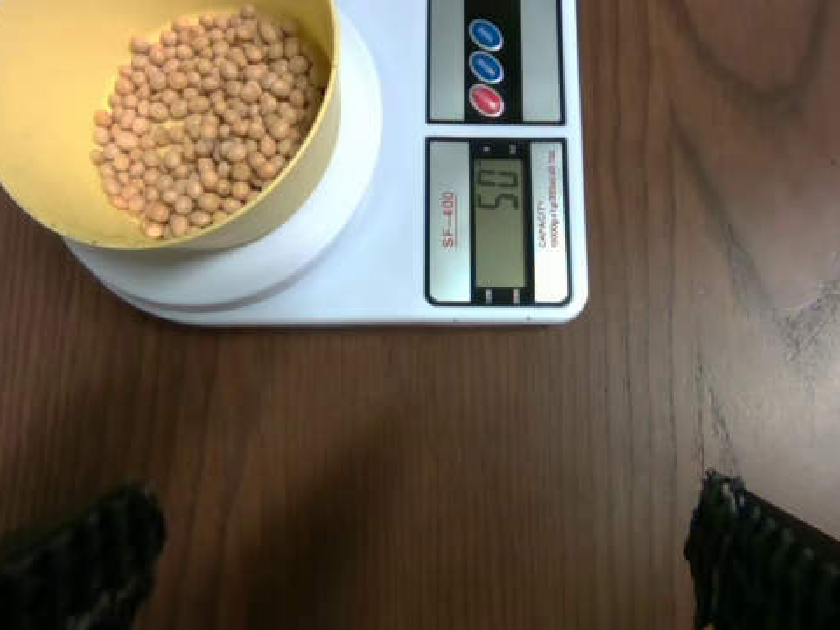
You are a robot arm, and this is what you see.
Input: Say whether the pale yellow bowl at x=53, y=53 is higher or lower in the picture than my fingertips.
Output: Higher
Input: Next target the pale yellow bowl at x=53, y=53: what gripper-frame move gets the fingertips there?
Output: Left 13.0 cm, up 6.8 cm and forward 14.4 cm
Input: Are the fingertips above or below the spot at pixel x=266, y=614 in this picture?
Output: Above
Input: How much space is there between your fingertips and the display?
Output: 13.5 cm
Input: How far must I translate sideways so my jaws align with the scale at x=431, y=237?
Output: Right 0.1 cm
